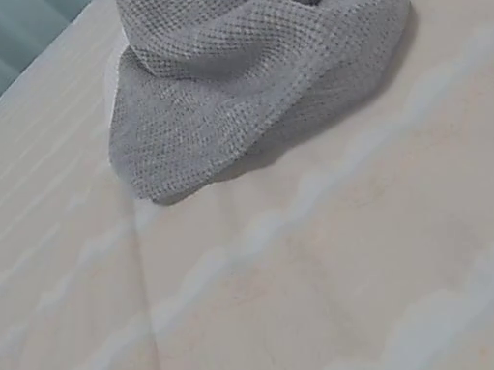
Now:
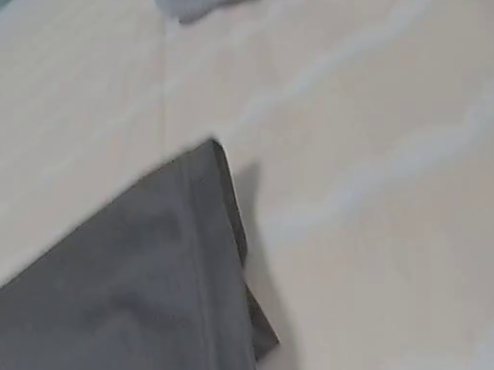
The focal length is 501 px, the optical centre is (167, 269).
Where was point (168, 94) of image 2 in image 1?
[161, 337]
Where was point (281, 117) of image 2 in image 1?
out of view
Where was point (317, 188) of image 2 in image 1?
out of view
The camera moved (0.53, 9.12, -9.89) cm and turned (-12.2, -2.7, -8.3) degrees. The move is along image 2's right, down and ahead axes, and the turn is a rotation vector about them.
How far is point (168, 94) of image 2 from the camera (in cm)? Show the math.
Match in image 1: (161, 337)
Lens distortion: too large to triangulate
Estimated depth ≈ 29.5 cm
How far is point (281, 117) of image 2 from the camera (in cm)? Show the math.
Match in image 1: out of view, so can't triangulate
Estimated depth ≈ 21.4 cm
